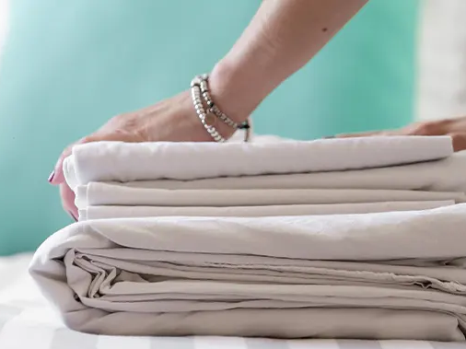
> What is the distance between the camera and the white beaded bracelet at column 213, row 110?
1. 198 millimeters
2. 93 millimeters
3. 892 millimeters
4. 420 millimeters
3. 892 millimeters
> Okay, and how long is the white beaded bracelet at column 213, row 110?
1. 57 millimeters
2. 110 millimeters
1. 57 millimeters
